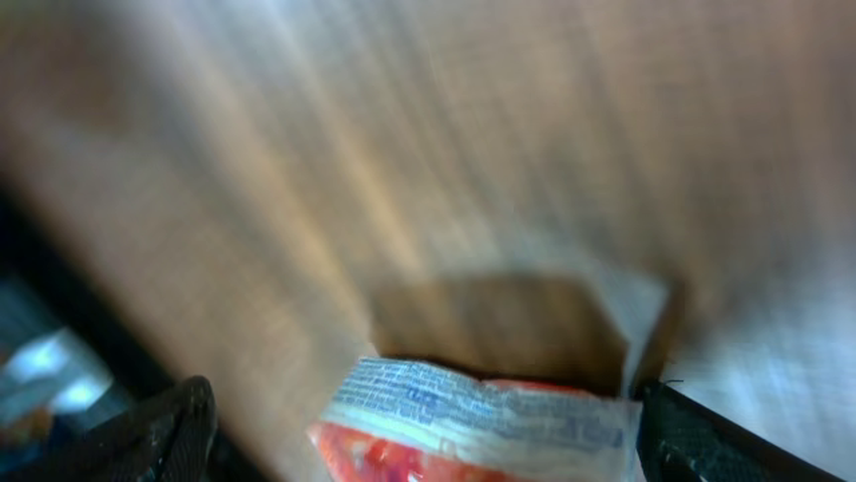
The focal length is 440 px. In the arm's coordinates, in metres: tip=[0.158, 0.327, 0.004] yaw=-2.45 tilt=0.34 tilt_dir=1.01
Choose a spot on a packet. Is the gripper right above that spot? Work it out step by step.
Packet: pixel (420, 423)
Going straight down, the gripper lands at: (440, 358)
Error right in the image ≈ -0.001 m
Error up in the image ≈ -0.009 m
Image right, in the arm's axes = (cos(yaw), sin(yaw)) = (cos(-2.45), sin(-2.45)) = (-0.770, -0.638)
Image up, in the arm's axes = (-sin(yaw), cos(yaw)) = (0.638, -0.770)
Move = error right × image right + error up × image up = -0.001 × (-0.770, -0.638) + (-0.009) × (0.638, -0.770) = (-0.005, 0.008) m
New position = tip + move = (0.158, 0.327) + (-0.005, 0.008) = (0.153, 0.335) m
Distance to move = √((-0.005)² + 0.008²) = 0.009 m
Lined up (within 0.02 m)? 0.009 < 0.02, so yes
